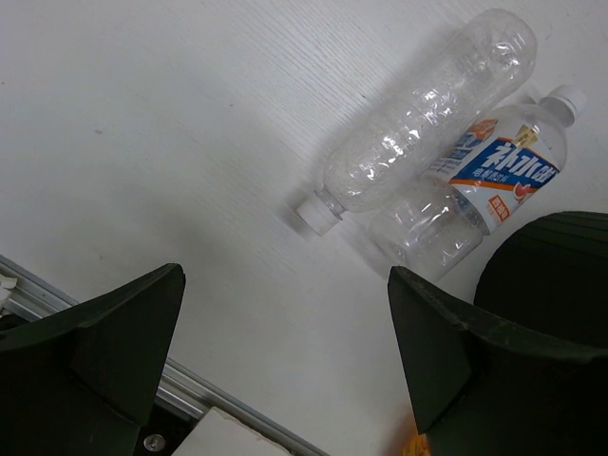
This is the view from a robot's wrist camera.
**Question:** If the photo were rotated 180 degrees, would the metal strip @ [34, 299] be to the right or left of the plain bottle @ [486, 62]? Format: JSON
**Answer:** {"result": "right"}

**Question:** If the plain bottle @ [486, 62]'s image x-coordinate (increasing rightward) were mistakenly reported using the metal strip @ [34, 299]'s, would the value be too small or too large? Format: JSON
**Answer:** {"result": "too small"}

